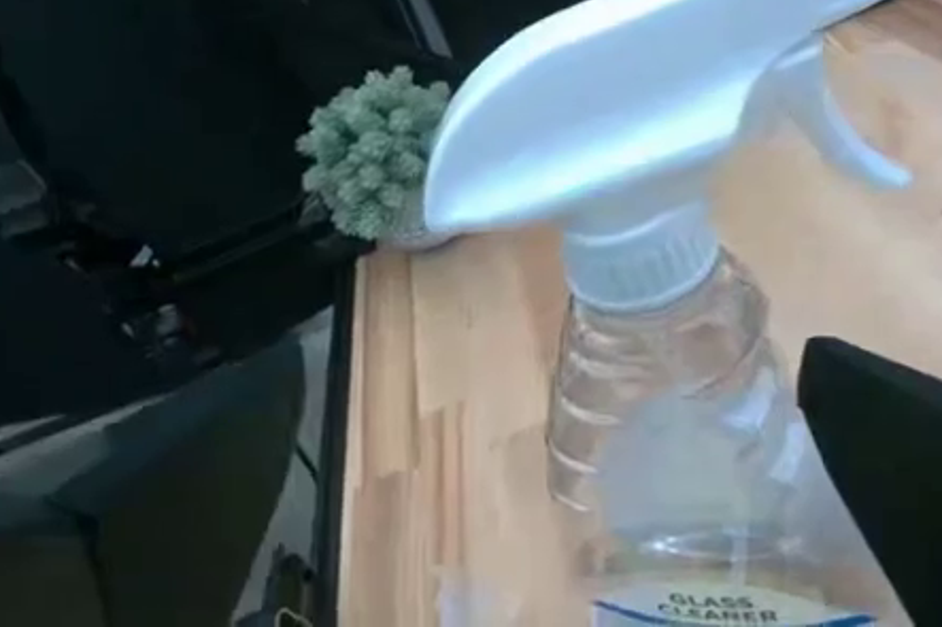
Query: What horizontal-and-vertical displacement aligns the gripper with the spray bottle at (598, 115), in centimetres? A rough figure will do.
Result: Approximately 1 centimeter right and 3 centimeters up.
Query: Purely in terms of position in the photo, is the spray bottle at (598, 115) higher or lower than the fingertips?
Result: In the photo, the spray bottle at (598, 115) appears higher than the fingertips.
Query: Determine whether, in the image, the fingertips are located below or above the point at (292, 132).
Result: The fingertips appear below the point at (292, 132) in the image.
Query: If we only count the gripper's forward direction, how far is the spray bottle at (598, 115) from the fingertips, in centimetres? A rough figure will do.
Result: 3 centimeters from the fingertips.
